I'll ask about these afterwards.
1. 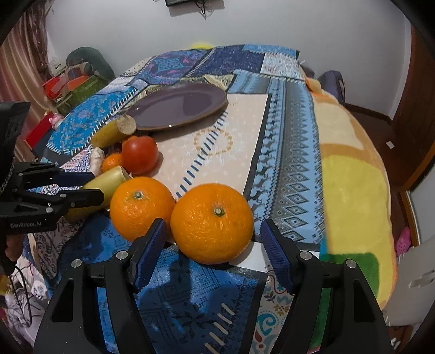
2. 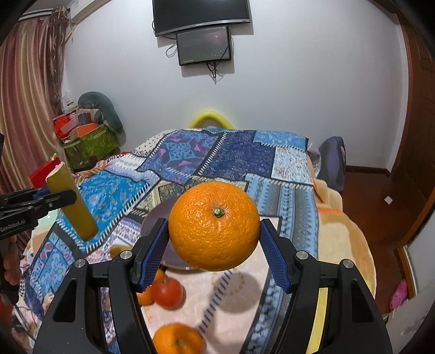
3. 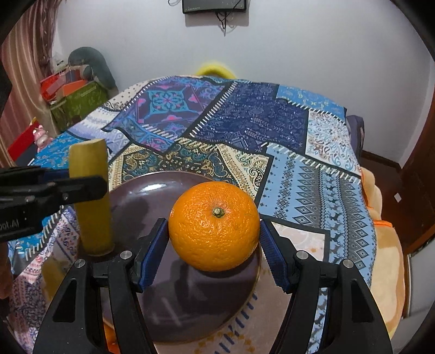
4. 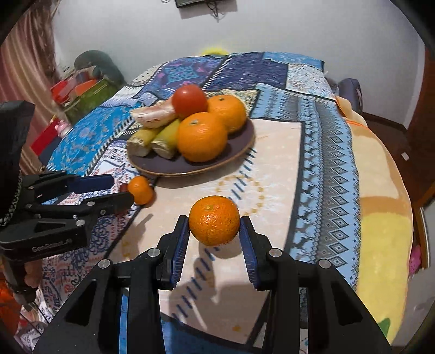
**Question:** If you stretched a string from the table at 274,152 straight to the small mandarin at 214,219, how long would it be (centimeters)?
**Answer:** Measured point to point, the table at 274,152 and the small mandarin at 214,219 are 14.2 cm apart.

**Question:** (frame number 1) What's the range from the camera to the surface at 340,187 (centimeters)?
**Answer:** From the lens, the surface at 340,187 is about 15.3 cm away.

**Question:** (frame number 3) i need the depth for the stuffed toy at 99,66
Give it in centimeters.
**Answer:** The stuffed toy at 99,66 sits 89.8 cm from the camera.

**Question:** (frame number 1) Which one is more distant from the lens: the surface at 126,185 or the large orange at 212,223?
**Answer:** Of the surface at 126,185 and the large orange at 212,223, the more distant from the viewpoint is the surface at 126,185.

